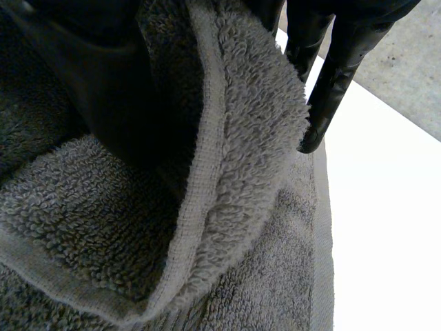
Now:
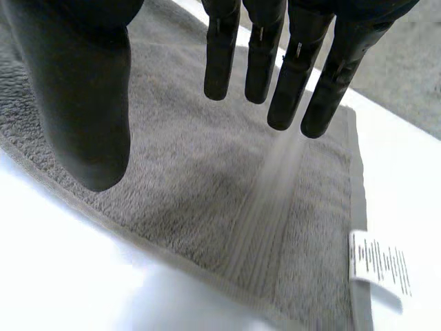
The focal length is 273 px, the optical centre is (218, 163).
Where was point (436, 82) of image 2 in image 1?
[389, 51]
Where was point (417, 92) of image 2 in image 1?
[373, 60]
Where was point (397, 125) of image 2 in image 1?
[353, 88]
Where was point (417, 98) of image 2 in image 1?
[373, 66]
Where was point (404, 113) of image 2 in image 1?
[361, 80]
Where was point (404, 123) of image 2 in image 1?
[360, 88]
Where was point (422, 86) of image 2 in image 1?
[378, 55]
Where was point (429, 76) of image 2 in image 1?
[384, 45]
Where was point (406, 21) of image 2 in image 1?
out of view
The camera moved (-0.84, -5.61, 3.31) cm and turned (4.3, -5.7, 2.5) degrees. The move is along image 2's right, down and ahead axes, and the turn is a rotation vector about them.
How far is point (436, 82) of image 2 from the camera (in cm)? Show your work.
Same point in image 1: (389, 51)
Lens distortion: small
Without the rotation = (389, 51) rotated by (-4.3, 5.7, -2.5) degrees = (419, 59)
Shift in y = 59 - 82 = -23 px
Pixels from centre = 59 - 163 = -104 px
Depth = (focal length · move down - pixels from centre · move ahead) / shift = (273 · (-5.61) - (-104) · 3.31) / (-23) = (-1531.53 - (-344.24)) / (-23) = -1187.29 / (-23) = 51.6 cm
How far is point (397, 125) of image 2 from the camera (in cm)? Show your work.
Same point in image 1: (353, 88)
Lens distortion: small
Without the rotation = (353, 88) rotated by (-4.3, 5.7, -2.5) degrees = (382, 100)
Shift in y = 100 - 125 = -25 px
Pixels from centre = 100 - 163 = -63 px
Depth = (focal length · move down - pixels from centre · move ahead) / shift = (273 · (-5.61) - (-63) · 3.31) / (-25) = (-1531.53 - (-208.53)) / (-25) = -1323 / (-25) = 52.9 cm
